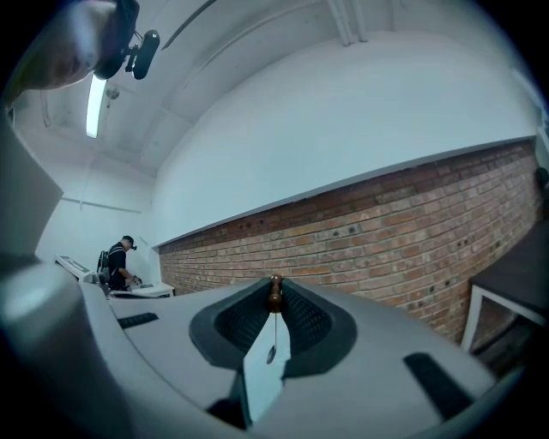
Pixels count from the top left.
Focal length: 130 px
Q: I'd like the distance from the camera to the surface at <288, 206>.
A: 78.7 cm
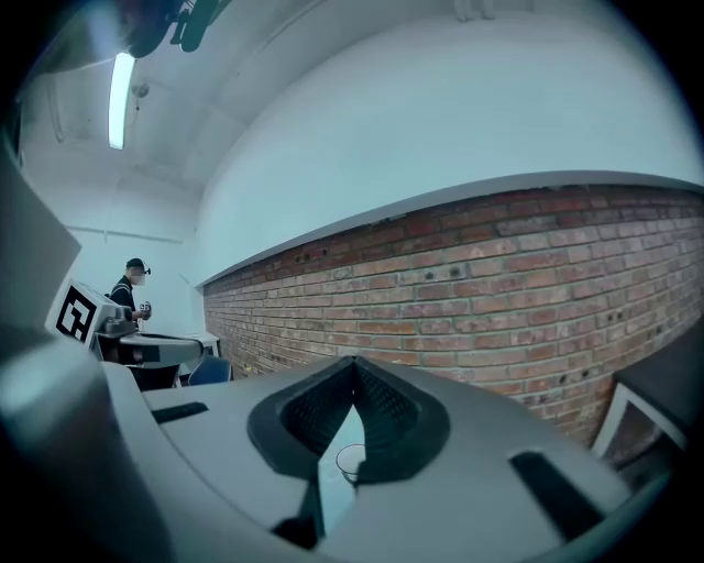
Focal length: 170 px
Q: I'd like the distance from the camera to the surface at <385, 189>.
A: 47.6 cm
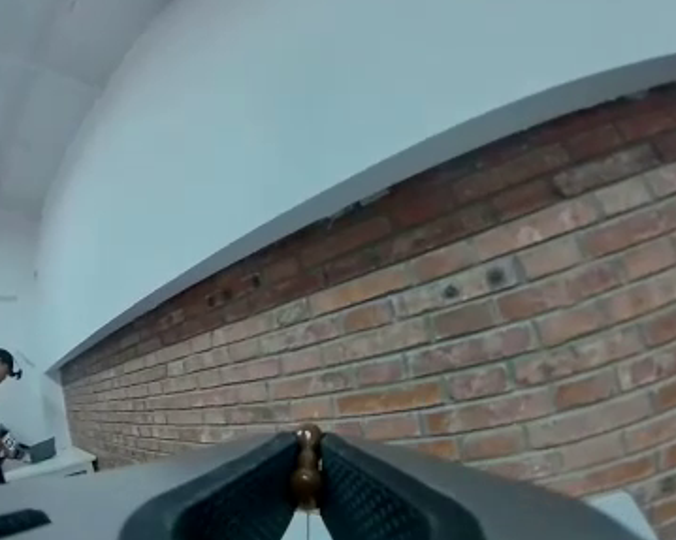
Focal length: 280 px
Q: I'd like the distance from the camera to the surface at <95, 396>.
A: 122.8 cm
